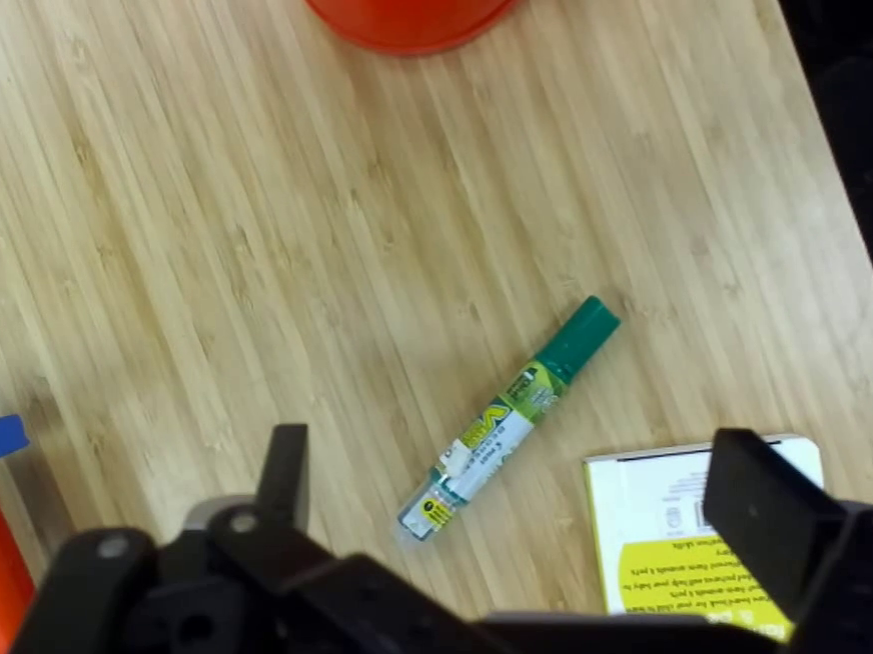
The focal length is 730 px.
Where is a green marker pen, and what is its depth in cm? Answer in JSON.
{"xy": [504, 422], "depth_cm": 30.6}
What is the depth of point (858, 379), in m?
0.31
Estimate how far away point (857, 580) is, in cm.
9.6
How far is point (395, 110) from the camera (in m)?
0.32
